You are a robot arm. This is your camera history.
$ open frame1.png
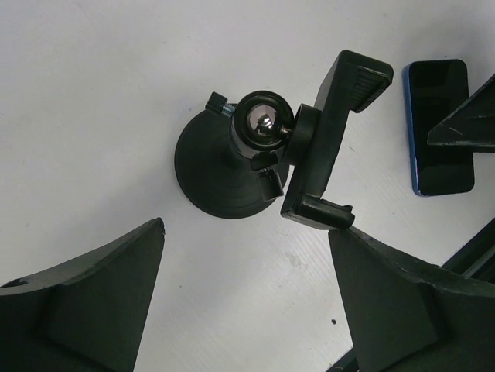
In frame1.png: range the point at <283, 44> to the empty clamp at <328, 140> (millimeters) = 231
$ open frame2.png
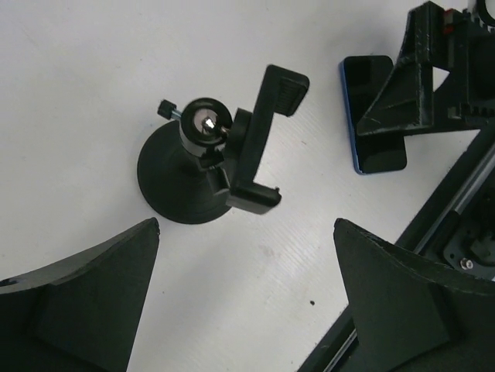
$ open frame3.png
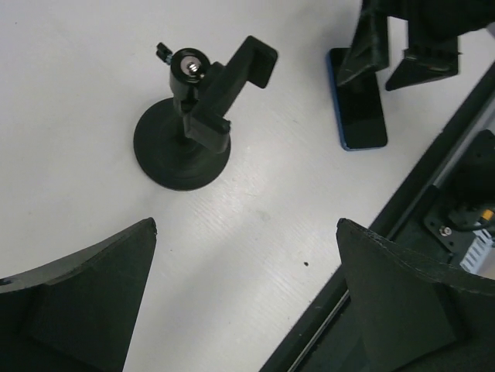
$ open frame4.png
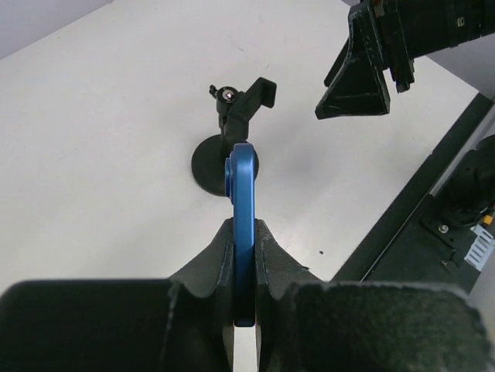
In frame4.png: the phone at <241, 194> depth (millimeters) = 111
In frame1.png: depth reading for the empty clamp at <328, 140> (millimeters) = 120
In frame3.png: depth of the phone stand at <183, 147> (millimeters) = 346
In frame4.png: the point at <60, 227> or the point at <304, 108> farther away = point at <304, 108>
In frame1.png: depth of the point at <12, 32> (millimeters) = 277
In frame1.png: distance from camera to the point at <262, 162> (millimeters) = 144
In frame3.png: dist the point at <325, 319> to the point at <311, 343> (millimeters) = 32
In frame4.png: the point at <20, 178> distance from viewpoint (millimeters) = 475
